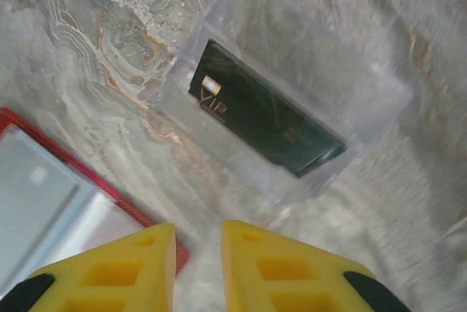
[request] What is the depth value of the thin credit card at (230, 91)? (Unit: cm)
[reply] The depth is 18.6 cm.
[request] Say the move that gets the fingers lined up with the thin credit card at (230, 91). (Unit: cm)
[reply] It needs 1.9 cm to the right and 0.2 cm up.
